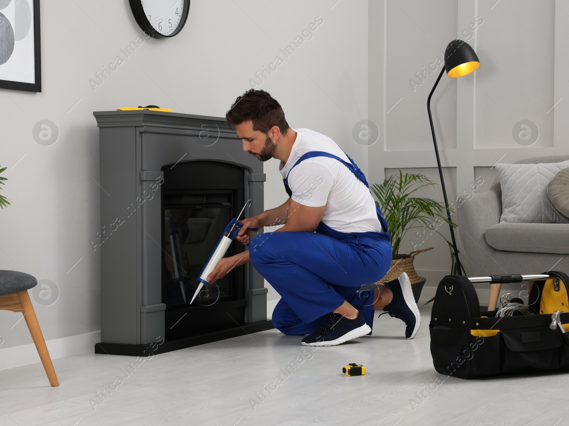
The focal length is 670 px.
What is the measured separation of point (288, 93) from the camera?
3934 mm

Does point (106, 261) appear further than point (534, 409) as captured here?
Yes

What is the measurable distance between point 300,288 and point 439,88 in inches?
89.5

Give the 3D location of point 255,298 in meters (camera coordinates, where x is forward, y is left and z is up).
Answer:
(3.27, 0.14, -0.42)

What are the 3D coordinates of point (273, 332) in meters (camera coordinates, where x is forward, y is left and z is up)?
(3.21, 0.05, -0.58)

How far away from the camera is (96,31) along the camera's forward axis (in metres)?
2.79

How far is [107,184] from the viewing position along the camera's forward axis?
273cm

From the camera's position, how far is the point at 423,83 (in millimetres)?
4529

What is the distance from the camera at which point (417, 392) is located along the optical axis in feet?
6.76

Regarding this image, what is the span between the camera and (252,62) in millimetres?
3690

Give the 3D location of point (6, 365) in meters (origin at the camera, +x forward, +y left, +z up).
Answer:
(2.46, 1.03, -0.57)

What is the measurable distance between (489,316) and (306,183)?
33.0 inches

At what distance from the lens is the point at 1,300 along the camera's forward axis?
2058 millimetres

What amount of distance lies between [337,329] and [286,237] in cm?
48

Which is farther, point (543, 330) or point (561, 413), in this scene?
point (543, 330)

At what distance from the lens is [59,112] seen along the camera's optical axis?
8.69 ft

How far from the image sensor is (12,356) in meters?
2.48

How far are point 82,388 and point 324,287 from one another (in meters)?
1.05

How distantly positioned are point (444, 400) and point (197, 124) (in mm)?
1594

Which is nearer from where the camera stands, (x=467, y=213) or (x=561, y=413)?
(x=561, y=413)

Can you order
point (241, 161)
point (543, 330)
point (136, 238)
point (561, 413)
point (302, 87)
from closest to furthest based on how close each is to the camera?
point (561, 413), point (543, 330), point (136, 238), point (241, 161), point (302, 87)

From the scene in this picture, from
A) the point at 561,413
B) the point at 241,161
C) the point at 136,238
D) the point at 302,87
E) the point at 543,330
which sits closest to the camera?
the point at 561,413

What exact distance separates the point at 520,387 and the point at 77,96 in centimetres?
199
